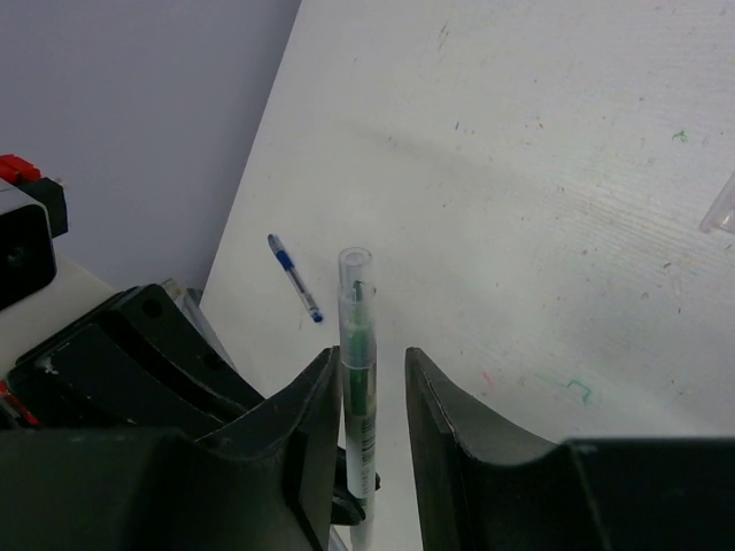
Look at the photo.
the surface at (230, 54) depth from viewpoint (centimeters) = 60.3
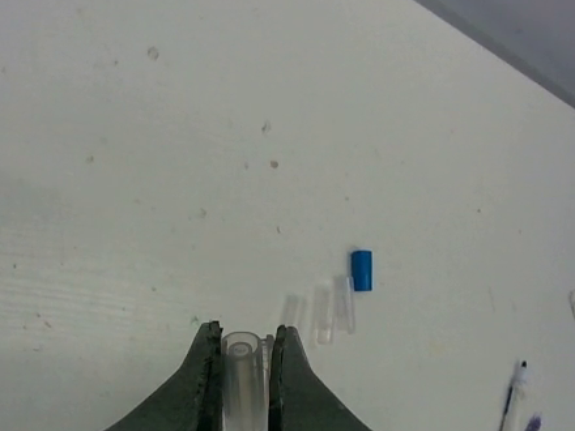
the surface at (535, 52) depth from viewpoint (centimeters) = 61.8
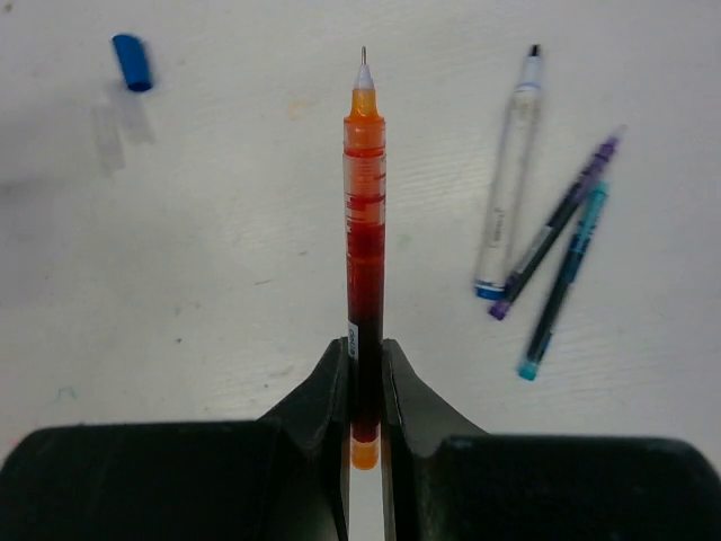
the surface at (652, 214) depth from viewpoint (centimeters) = 23.5
